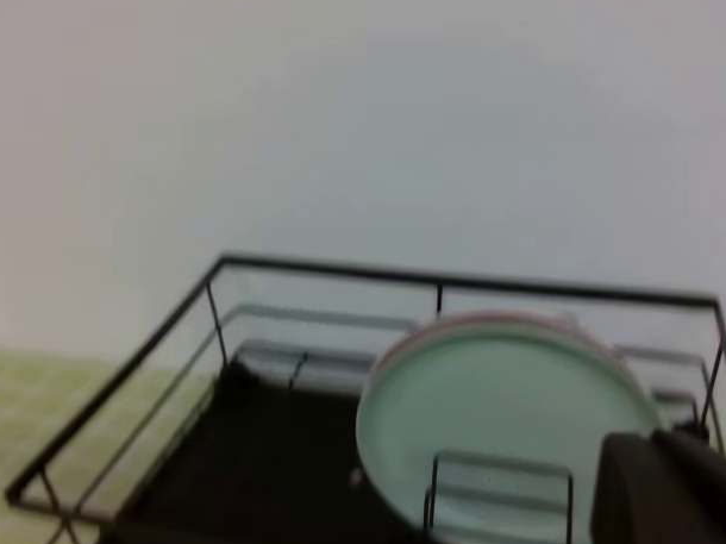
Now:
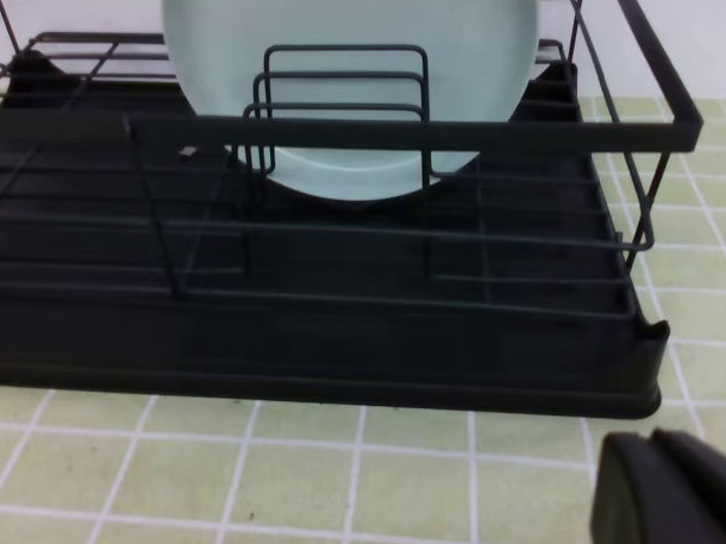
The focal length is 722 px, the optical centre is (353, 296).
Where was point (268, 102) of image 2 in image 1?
[432, 478]
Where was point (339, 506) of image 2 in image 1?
out of view
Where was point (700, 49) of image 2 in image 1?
out of view
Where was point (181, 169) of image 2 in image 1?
[352, 507]
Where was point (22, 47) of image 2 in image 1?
[229, 358]
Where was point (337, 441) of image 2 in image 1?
out of view
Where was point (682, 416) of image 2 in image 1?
out of view
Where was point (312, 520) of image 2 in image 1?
out of view
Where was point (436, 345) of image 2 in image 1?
out of view
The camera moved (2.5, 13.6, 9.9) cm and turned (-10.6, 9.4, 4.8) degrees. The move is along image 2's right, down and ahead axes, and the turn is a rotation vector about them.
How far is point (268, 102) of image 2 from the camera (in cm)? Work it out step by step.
In image 1: (432, 478)
Lens distortion: small
Without the rotation = (432, 478) rotated by (10.6, -9.4, -4.8) degrees = (321, 338)
Parallax in y = 338 - 102 = 236 px
Pixels from centre = 338 - 296 = 42 px
Depth = (focal length * move down - pixels from centre * move ahead) / parallax = (722 * 13.6 - 42 * 9.9) / 236 = (9819.2 - 415.8) / 236 = 9403.4 / 236 = 39.8 cm
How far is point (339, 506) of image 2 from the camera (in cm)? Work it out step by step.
In image 1: out of view, so can't triangulate
Depth by eye ~ 28.9 cm
